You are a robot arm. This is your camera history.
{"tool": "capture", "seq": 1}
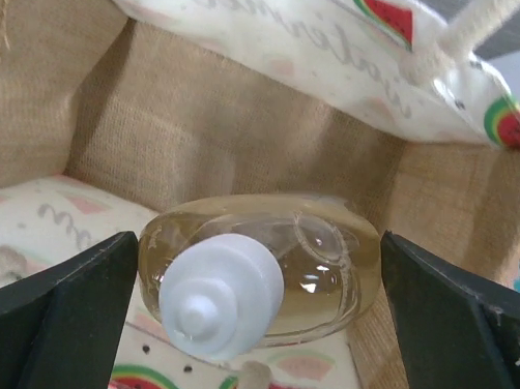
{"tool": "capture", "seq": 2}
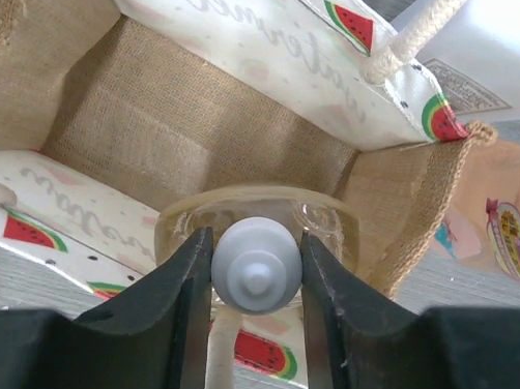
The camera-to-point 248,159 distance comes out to 0.306 m.
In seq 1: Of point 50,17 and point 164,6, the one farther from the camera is point 164,6.
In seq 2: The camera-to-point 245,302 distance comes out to 0.127 m.
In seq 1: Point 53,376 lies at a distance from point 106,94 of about 0.220 m.
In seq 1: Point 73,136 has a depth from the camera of 0.279 m.
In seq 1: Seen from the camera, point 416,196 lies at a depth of 0.221 m.
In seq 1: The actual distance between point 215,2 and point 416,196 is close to 0.143 m.
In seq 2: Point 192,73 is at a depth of 0.296 m.
